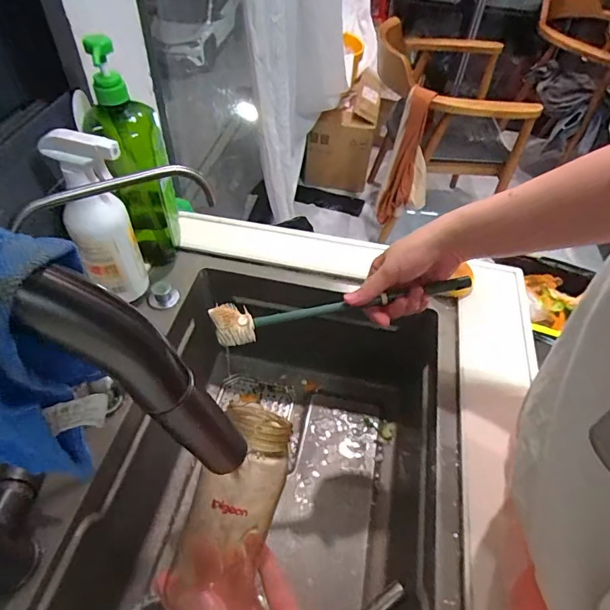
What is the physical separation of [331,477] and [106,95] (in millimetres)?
587

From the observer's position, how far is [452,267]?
48.3 centimetres

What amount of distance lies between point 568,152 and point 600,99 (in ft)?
0.750

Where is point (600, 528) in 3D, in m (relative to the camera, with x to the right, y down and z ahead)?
(0.160, 0.121, 0.242)

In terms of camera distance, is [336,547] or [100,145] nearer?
[100,145]

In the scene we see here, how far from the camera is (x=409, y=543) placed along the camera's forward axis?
23.92 inches

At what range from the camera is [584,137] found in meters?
1.839

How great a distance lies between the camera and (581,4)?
196.1 cm

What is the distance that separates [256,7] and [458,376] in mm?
953

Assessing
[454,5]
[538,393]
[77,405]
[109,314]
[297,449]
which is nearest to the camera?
[109,314]

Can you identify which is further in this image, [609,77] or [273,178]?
[609,77]

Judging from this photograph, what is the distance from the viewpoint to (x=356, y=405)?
0.758m

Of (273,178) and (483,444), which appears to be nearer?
(483,444)

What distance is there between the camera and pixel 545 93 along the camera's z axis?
1.859 metres

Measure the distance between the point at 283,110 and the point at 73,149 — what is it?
0.794m

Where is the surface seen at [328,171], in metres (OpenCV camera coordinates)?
(0.102, -0.585, 1.959)

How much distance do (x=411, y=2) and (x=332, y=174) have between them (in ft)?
3.293

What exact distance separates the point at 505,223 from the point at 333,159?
158.5 cm

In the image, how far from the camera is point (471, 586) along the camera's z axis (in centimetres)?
41.5

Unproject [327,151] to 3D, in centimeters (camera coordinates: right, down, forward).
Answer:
(9.5, -64.7, 188.1)

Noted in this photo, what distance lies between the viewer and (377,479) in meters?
0.675

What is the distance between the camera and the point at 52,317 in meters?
0.159

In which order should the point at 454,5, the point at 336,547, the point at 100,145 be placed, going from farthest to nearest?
the point at 454,5, the point at 336,547, the point at 100,145
